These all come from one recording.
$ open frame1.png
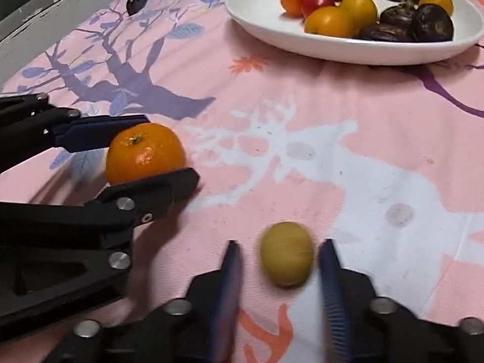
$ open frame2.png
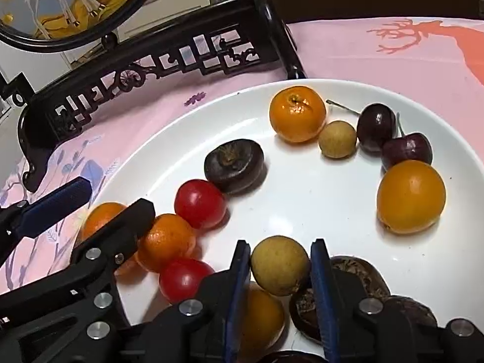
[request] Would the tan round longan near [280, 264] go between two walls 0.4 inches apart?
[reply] no
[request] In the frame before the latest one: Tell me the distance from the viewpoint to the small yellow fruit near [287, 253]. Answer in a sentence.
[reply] The small yellow fruit near [287, 253] is at a depth of 4.4 inches.
